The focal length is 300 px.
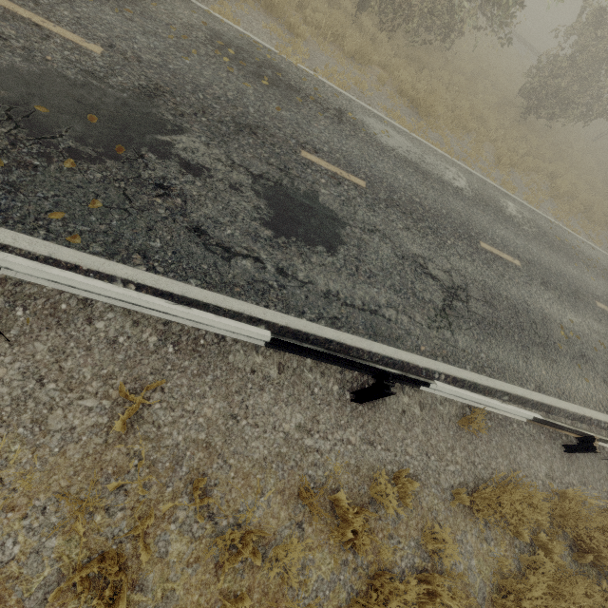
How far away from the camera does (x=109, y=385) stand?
3.25 m

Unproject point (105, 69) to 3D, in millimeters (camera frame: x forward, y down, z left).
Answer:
(4750, -3659, 3095)

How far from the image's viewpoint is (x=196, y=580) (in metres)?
2.89

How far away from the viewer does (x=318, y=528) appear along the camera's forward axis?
3.54m

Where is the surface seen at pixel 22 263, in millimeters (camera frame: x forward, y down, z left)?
(2572, -342, 2383)

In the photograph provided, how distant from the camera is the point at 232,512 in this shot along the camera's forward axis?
3240 mm

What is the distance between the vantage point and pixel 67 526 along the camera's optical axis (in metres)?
2.68

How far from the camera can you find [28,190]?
3.55m

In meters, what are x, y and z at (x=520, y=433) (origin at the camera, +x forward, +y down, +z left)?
(5.71, 2.44, -4.06)

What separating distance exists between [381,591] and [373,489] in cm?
98

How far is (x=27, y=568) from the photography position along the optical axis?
8.13 feet

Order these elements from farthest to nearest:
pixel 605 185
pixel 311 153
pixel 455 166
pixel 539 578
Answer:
1. pixel 605 185
2. pixel 455 166
3. pixel 311 153
4. pixel 539 578

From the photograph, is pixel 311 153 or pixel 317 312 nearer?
pixel 317 312

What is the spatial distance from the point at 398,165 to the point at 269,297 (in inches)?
215

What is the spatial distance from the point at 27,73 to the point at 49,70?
0.97 feet

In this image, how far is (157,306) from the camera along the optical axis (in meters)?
3.05

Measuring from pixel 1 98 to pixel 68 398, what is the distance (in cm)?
391

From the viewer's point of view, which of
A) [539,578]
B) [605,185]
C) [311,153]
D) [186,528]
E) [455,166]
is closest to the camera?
[186,528]

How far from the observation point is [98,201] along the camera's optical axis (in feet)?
12.6

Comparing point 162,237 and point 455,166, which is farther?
point 455,166

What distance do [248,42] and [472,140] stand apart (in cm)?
855

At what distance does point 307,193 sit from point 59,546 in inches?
218

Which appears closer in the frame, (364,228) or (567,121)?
(364,228)
